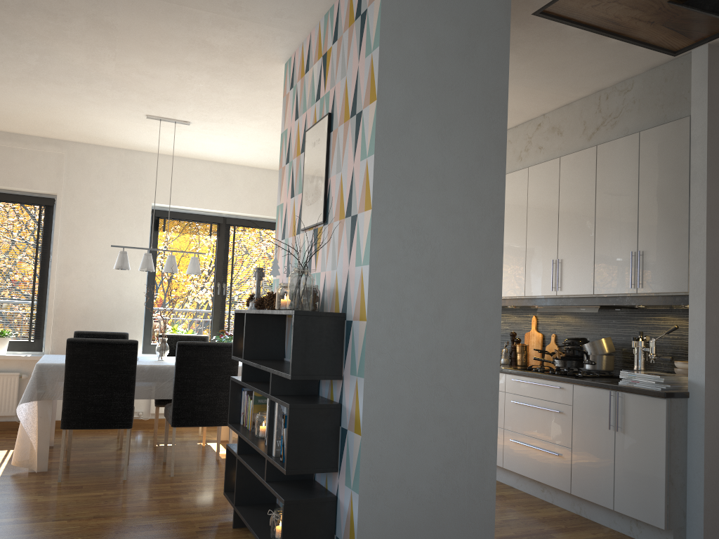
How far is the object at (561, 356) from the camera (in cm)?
465.0
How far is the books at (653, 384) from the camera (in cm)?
358.9
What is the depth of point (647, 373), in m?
3.639
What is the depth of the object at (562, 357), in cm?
463.9
